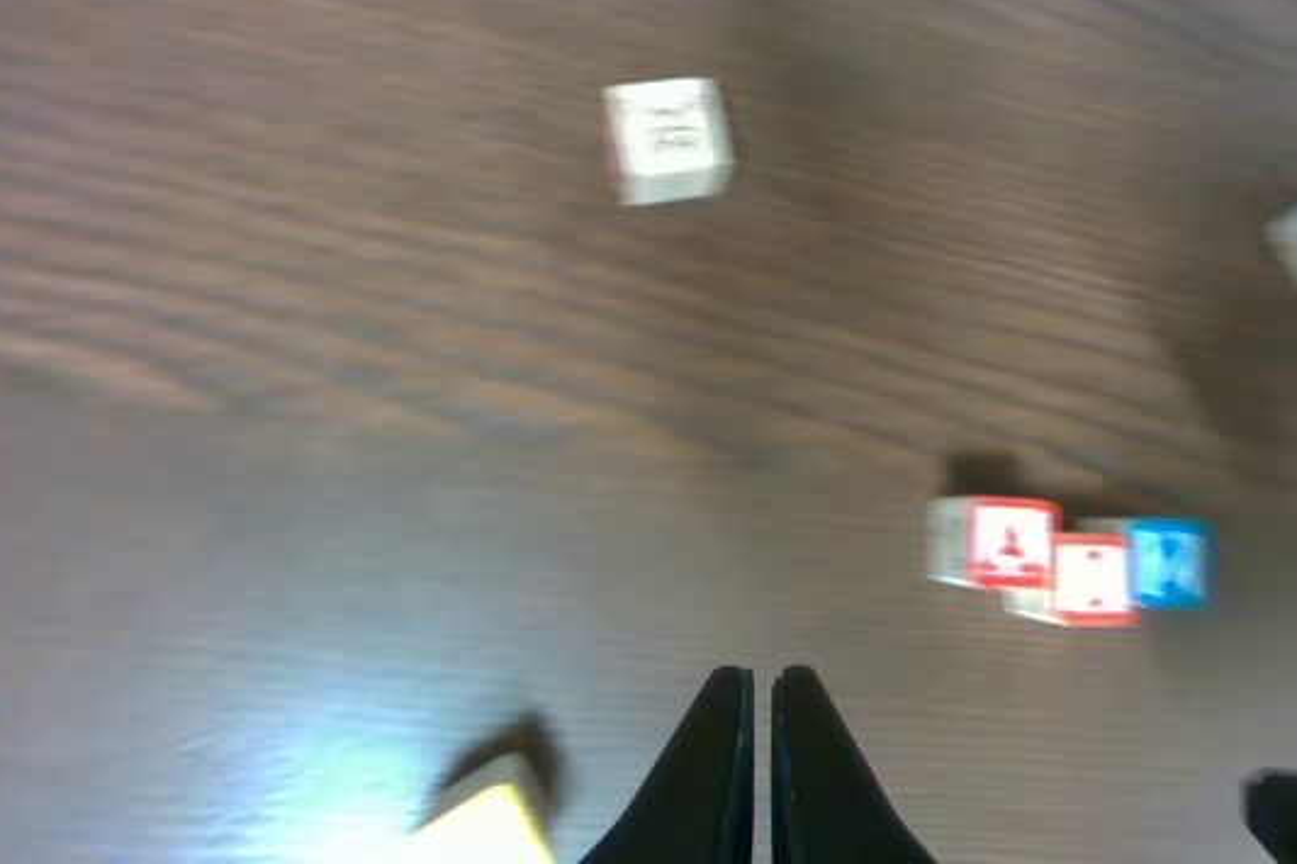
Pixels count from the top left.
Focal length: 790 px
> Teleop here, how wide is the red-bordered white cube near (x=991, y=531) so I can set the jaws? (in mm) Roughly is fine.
roughly 41 mm
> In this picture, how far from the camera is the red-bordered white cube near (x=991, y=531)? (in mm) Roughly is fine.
roughly 262 mm
